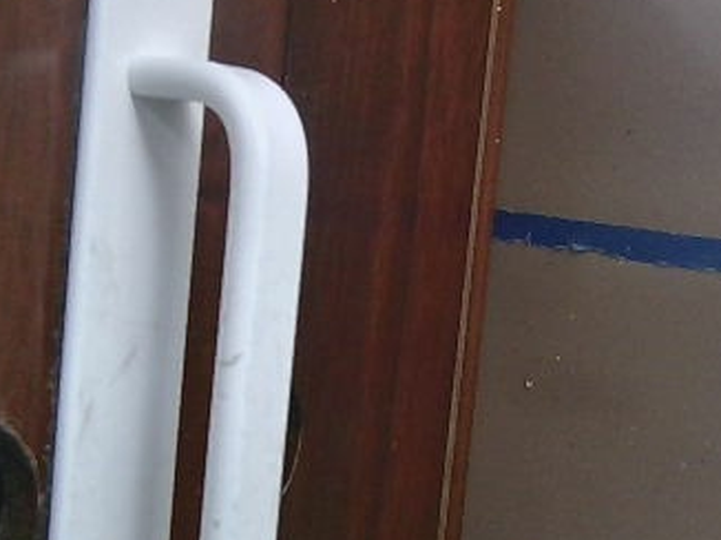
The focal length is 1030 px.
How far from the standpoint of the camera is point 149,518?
19.6 cm

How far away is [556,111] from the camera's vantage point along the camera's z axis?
315 millimetres

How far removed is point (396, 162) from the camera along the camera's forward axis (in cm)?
27.3

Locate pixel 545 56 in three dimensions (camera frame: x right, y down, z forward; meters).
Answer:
(0.057, -0.066, 0.317)

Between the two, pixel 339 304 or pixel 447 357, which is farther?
pixel 447 357

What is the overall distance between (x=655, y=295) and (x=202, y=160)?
155 mm

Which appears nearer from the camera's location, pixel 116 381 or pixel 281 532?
pixel 116 381

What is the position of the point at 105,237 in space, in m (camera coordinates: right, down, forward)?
(-0.044, -0.006, 0.179)

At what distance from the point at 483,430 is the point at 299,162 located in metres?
0.178

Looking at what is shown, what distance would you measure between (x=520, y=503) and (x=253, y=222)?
0.188 metres

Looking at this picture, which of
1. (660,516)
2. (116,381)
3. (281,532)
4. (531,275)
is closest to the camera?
(116,381)

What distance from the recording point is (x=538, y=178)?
1.045 ft

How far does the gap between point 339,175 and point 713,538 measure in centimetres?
15.0

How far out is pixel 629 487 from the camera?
0.303 meters

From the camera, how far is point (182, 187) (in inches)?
7.63

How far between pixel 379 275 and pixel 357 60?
0.189ft

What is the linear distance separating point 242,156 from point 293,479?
109 mm

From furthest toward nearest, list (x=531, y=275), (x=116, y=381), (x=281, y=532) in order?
(x=531, y=275), (x=281, y=532), (x=116, y=381)

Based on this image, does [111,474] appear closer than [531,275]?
Yes

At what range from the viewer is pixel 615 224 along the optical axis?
30.5cm

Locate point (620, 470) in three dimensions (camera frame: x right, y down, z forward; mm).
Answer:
(78, 60, 305)

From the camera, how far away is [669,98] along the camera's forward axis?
0.969 ft

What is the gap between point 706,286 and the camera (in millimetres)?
290
